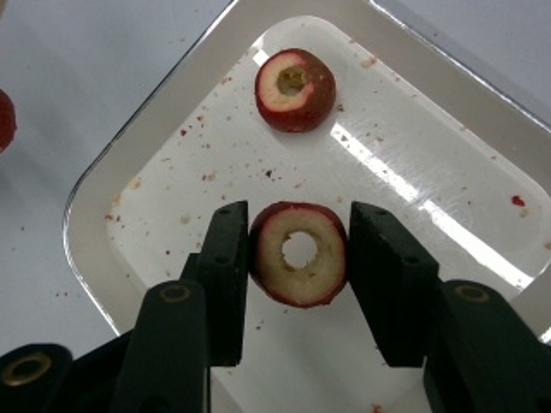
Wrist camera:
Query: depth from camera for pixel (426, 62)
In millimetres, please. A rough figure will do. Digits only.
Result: 125
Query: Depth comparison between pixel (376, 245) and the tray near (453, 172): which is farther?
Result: tray near (453, 172)
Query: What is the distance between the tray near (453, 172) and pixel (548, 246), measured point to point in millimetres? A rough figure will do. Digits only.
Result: 36
